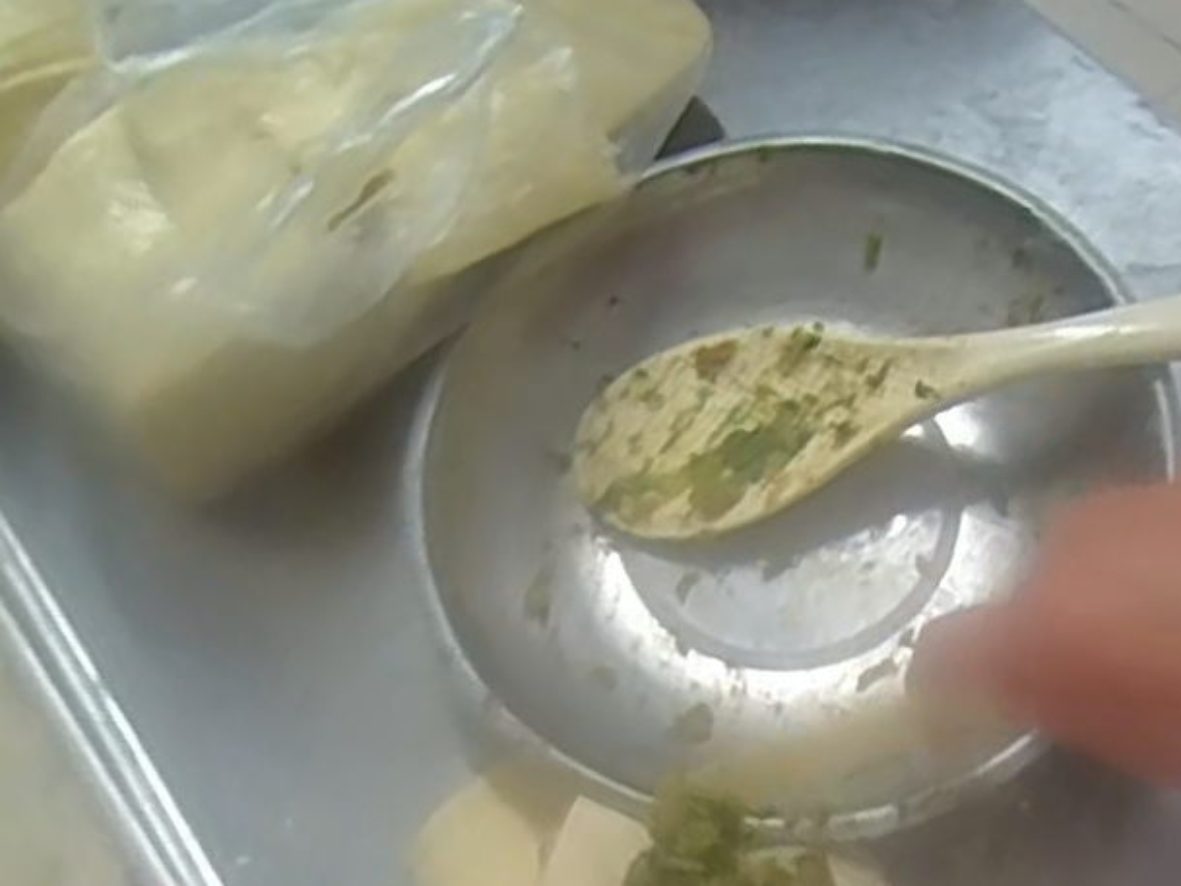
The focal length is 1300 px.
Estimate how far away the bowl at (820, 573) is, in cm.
45.1
